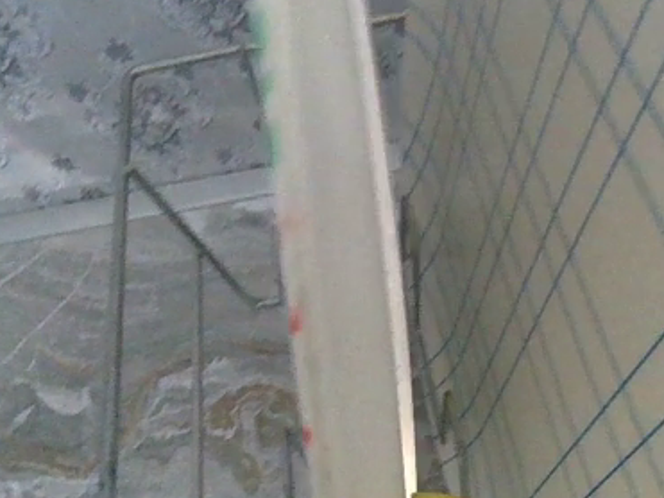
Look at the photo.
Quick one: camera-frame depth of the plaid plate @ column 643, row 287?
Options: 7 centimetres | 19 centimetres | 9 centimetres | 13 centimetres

13 centimetres

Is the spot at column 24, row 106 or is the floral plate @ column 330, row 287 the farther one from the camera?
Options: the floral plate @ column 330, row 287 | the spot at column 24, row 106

the spot at column 24, row 106

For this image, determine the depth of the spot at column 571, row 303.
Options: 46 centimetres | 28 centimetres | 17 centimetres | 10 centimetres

17 centimetres

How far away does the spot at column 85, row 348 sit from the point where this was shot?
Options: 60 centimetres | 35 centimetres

35 centimetres

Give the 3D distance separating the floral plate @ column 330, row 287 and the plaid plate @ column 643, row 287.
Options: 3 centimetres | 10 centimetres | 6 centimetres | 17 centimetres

10 centimetres

